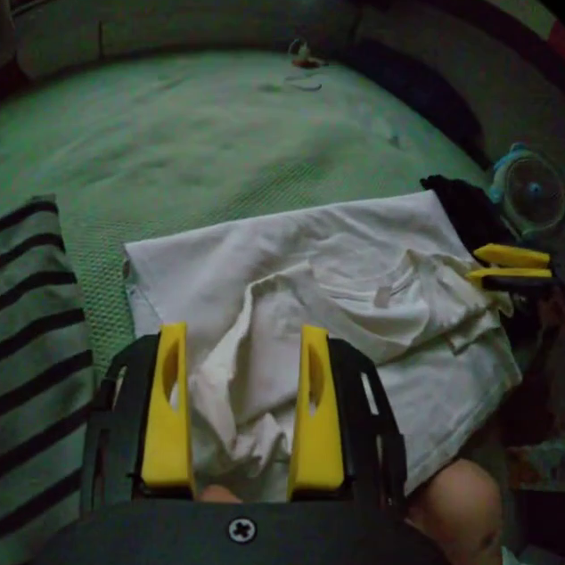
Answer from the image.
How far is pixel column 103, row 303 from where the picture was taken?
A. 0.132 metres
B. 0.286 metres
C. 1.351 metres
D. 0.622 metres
B.
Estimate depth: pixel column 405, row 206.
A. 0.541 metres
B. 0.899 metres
A.
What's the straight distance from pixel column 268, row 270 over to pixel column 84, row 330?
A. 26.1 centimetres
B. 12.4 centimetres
A.
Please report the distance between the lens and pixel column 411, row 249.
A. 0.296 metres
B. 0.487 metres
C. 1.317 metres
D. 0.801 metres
B.
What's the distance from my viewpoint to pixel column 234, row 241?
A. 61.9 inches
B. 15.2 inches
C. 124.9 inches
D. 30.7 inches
B.
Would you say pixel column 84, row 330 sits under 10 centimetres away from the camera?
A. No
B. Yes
A.
